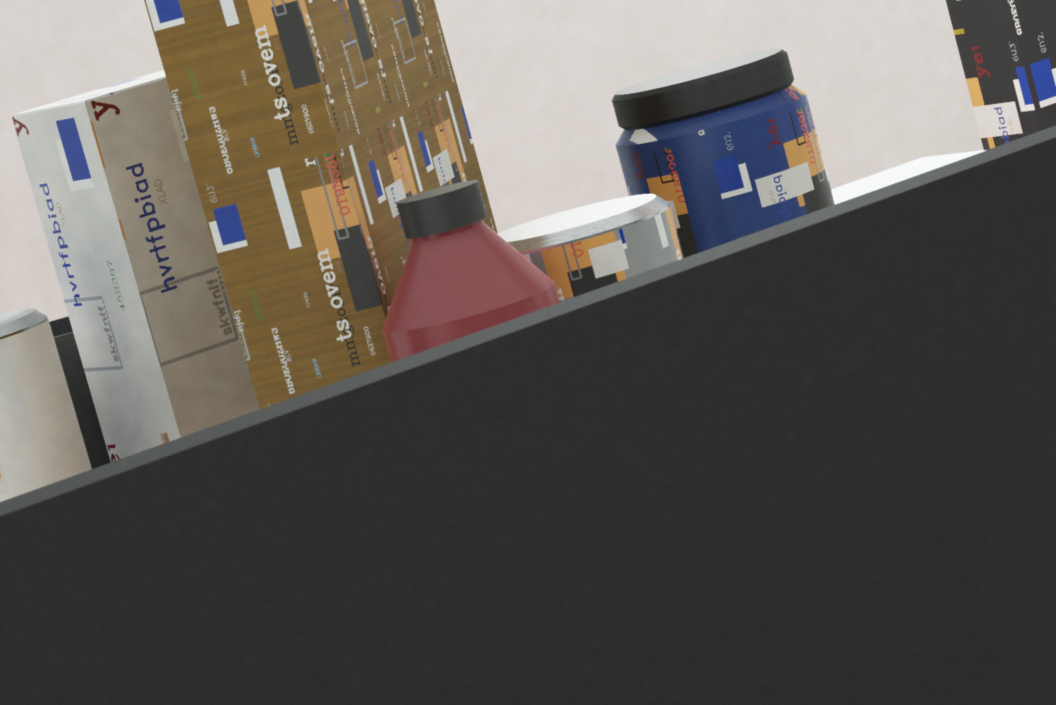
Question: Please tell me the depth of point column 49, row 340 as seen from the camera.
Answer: It's roughly 1.48 metres from the lens.

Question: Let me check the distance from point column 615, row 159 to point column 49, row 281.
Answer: Around 0.91 metres, point to point.

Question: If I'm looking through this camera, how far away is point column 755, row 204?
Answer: Estimated at 1.50 metres.

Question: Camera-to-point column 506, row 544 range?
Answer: The depth is 0.88 metres.

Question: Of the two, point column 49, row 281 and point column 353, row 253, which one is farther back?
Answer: Point column 49, row 281 is the farther one.

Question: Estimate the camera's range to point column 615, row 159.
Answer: The camera is 4.87 metres from point column 615, row 159.

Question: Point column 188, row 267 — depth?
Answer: Approximately 1.48 metres.

